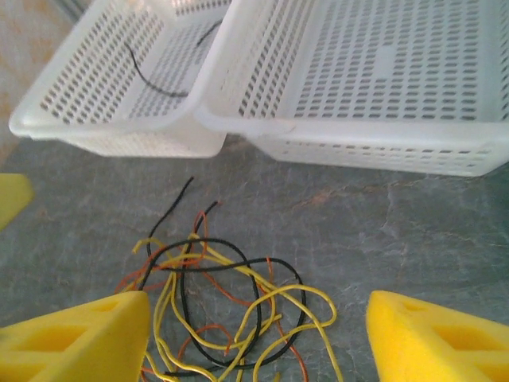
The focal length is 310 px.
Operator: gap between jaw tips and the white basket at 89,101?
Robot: about 42.5 cm
